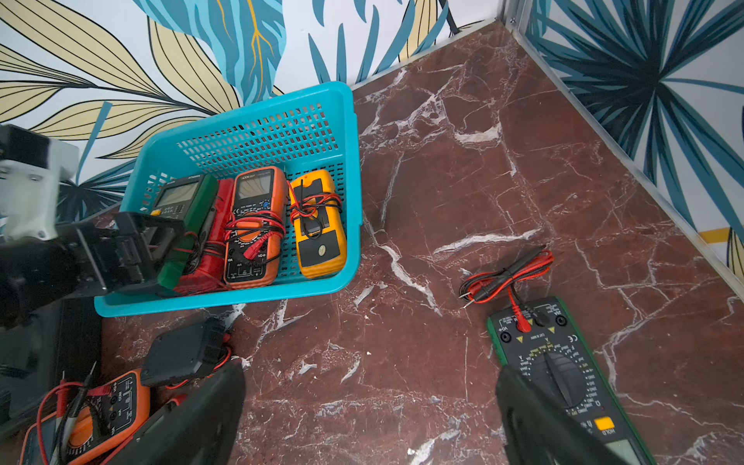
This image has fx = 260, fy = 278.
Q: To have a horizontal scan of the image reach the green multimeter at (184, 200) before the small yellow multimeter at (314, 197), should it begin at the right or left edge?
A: left
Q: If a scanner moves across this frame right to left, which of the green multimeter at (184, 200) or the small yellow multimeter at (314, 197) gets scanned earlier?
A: the small yellow multimeter
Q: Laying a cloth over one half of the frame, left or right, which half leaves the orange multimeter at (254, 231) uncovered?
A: right
